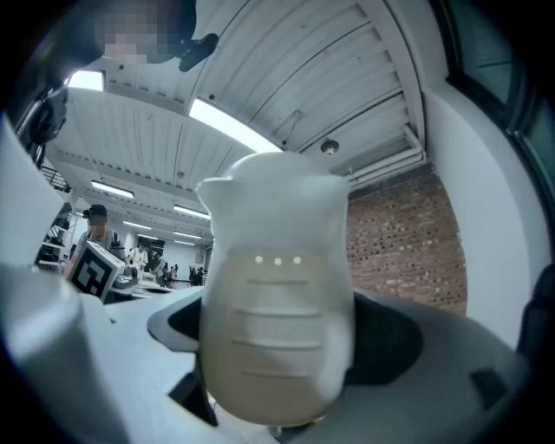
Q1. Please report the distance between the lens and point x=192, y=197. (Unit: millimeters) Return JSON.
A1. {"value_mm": 2426}

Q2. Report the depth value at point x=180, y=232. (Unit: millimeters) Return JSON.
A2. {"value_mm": 4039}

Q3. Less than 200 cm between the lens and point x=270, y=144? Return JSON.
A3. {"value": true}

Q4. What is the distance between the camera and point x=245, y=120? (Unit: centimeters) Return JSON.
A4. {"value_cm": 121.8}

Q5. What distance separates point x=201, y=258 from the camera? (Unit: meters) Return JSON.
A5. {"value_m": 4.867}

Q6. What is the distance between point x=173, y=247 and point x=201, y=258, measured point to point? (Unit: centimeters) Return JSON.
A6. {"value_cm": 124.0}

